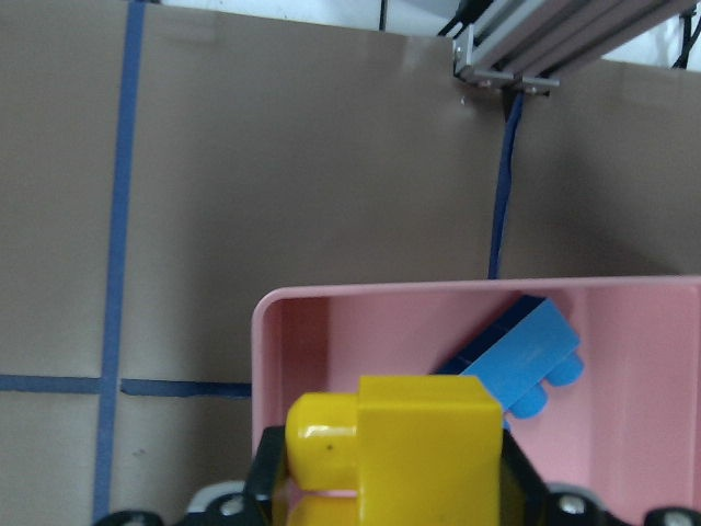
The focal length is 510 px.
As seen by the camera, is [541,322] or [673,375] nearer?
[541,322]

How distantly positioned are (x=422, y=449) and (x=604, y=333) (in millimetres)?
276

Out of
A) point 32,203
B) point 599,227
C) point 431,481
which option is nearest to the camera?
point 431,481

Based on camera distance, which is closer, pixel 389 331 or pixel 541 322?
pixel 541 322

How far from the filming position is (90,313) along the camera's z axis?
0.316 meters

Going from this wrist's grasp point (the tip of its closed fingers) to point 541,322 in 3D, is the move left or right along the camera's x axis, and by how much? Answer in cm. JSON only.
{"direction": "right", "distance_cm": 10.5}

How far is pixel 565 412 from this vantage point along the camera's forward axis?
0.355 meters

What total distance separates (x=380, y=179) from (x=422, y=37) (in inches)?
3.84

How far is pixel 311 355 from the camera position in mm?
330

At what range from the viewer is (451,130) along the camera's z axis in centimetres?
34.1

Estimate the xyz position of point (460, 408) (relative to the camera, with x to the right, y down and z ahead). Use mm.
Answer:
(28, 37, 131)

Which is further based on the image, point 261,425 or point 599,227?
point 599,227

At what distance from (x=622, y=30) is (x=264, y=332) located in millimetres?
227

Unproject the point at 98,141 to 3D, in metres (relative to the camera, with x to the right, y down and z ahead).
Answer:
(-0.157, -0.076, 0.313)

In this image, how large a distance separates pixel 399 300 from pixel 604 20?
7.54 inches

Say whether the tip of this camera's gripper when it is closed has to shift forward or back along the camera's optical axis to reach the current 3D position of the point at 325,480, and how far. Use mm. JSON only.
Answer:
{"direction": "back", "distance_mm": 23}

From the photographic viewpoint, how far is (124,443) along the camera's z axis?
322mm

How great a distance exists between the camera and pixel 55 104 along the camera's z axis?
1.015 feet

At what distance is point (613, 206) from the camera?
0.358 m

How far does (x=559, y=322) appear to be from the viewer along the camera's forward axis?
0.317 meters

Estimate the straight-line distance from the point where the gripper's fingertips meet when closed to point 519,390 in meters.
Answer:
0.180

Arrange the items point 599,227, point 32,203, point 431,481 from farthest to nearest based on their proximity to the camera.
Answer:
point 599,227
point 32,203
point 431,481

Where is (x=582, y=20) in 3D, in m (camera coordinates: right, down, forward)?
(0.109, -0.117, 0.242)

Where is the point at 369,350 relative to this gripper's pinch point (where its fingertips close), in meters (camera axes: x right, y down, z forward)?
(-0.002, -0.001, 0.174)

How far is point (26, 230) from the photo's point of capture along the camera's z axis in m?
0.310

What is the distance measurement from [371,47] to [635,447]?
33.5 cm

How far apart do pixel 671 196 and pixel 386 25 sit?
24.2 cm
